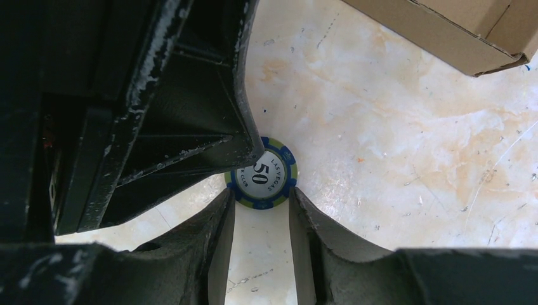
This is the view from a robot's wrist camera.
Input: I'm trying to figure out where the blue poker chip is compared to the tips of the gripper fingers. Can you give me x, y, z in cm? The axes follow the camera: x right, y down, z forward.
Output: (-0.1, -0.5, 0.1)
